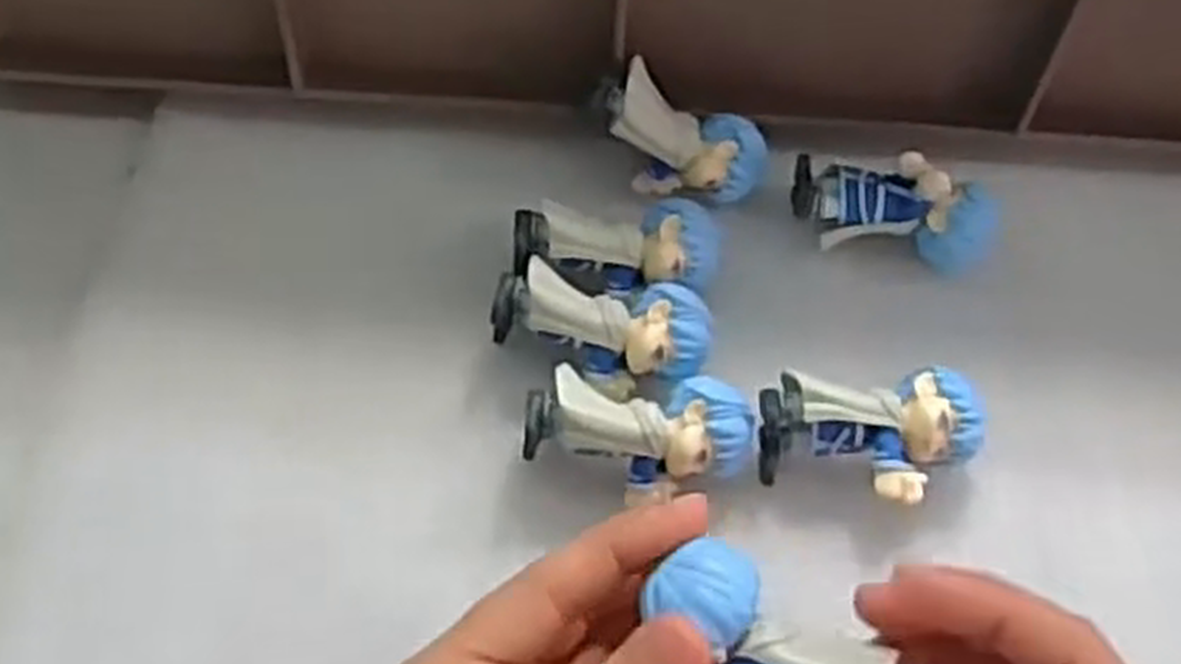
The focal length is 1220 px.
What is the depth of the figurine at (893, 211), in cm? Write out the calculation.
Opposite edges: (791, 183), (994, 227)
Actual span ≈ 6.5 cm
Apparent span = √((994 - 791)² + (227 - 183)²) = 208 px
Distance = focal length × actual span / apparent span = 1220 × 6.5 / 208 = 38.1 cm
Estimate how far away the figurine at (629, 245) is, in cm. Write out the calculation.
Opposite edges: (511, 246), (720, 246)
Actual span ≈ 6.3 cm
Apparent span = 720 - 511 = 209 px
Distance = focal length × actual span / apparent span = 1220 × 6.3 / 209 = 36.8 cm
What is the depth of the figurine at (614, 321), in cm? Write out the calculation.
Opposite edges: (492, 304), (712, 347)
Actual span ≈ 6.5 cm
Apparent span = √((712 - 492)² + (347 - 304)²) = 224 px
Distance = focal length × actual span / apparent span = 1220 × 6.5 / 224 = 35.4 cm
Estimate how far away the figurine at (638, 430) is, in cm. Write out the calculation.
Opposite edges: (523, 423), (756, 441)
Actual span ≈ 6.5 cm
Apparent span = √((756 - 523)² + (441 - 423)²) = 234 px
Distance = focal length × actual span / apparent span = 1220 × 6.5 / 234 = 33.9 cm
